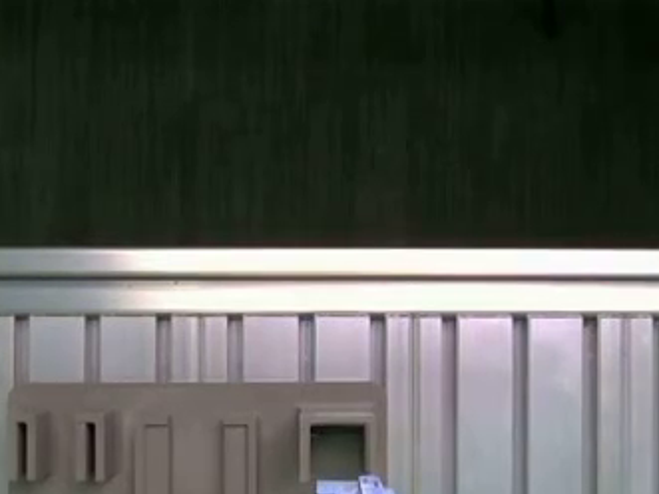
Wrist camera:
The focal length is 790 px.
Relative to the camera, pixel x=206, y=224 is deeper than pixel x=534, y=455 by 84 centimeters.
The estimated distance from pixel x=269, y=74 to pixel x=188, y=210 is 26 centimeters.
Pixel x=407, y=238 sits 128 centimeters from the camera.
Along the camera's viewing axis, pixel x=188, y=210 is 128 centimeters out.
